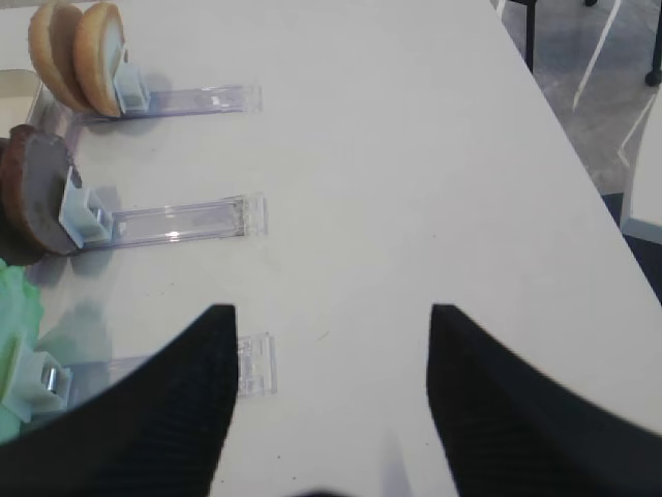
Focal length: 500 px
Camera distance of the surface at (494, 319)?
The image puts the surface at (494, 319) at a depth of 13.2 inches.
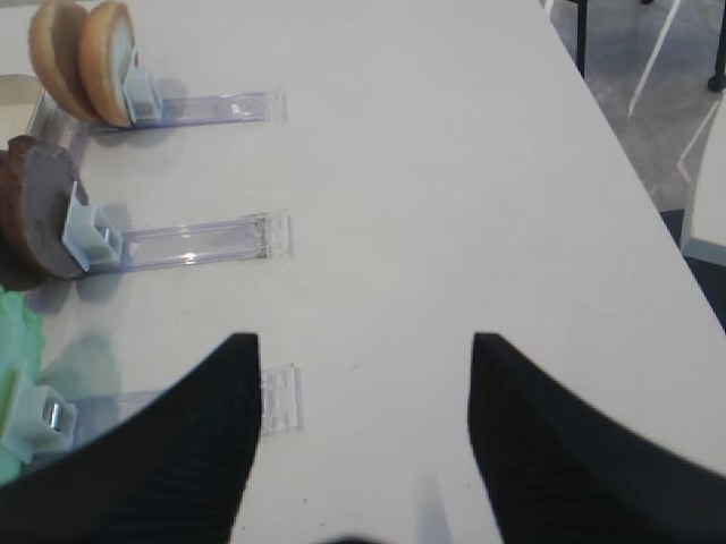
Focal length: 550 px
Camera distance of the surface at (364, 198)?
The image puts the surface at (364, 198) at a depth of 15.8 inches.
